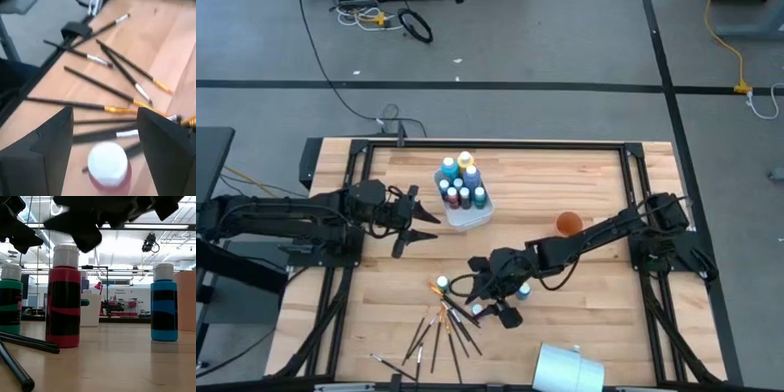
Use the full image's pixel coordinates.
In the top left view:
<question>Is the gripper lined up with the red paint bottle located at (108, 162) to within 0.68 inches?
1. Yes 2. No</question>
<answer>2</answer>
